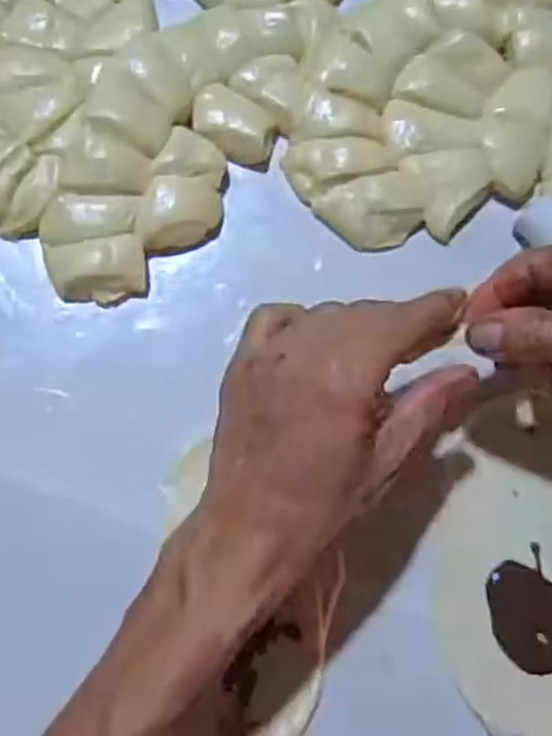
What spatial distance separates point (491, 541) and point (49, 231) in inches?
11.07

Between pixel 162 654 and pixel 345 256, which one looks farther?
pixel 345 256

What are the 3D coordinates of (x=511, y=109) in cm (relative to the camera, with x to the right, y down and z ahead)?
(13.6, -15.0, 44.2)

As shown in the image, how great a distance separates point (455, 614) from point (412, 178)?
22.9cm

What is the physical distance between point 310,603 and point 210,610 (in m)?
0.111

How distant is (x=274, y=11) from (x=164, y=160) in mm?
114

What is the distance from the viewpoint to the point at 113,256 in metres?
0.413

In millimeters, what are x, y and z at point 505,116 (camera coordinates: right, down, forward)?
(132, -146, 441)

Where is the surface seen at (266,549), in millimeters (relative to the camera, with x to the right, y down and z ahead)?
(-4, 66, 310)

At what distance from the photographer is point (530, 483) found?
0.424 m

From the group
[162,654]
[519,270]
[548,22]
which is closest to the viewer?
[162,654]

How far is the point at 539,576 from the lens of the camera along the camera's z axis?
0.418 m

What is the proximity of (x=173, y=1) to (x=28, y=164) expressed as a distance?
14.3 centimetres

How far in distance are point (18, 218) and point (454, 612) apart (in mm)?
305

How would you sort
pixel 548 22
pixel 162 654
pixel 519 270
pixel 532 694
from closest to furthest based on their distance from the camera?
1. pixel 162 654
2. pixel 519 270
3. pixel 532 694
4. pixel 548 22

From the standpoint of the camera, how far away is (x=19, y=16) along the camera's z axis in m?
0.431

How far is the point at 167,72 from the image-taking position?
1.397 feet

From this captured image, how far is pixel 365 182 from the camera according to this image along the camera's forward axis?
431 mm

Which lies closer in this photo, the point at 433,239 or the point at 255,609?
the point at 255,609

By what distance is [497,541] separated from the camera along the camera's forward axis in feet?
1.378

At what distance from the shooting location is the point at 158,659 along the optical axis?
303 millimetres

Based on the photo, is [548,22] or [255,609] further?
[548,22]

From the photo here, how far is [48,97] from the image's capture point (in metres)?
0.424
